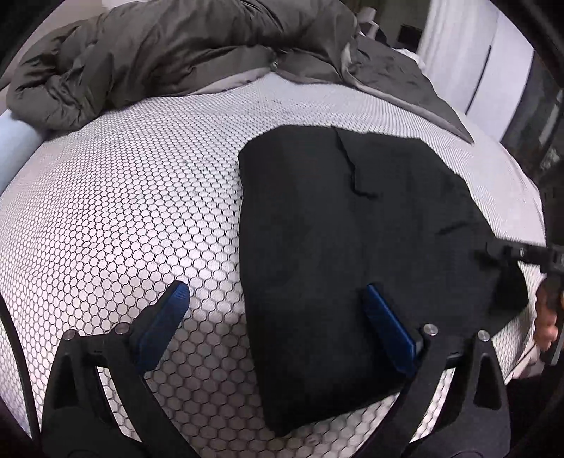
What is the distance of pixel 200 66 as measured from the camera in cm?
35.8

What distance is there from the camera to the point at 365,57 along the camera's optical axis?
1.640 feet

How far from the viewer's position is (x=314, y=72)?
47.9cm

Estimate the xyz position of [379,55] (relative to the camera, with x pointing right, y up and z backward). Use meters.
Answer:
(0.349, 0.586, -0.500)

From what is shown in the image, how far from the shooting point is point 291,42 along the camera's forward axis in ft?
1.54

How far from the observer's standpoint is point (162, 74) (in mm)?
337

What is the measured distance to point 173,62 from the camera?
328 millimetres

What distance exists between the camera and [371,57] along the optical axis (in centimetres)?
49.8

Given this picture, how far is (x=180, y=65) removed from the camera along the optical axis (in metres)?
0.34

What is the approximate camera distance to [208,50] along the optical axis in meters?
0.35
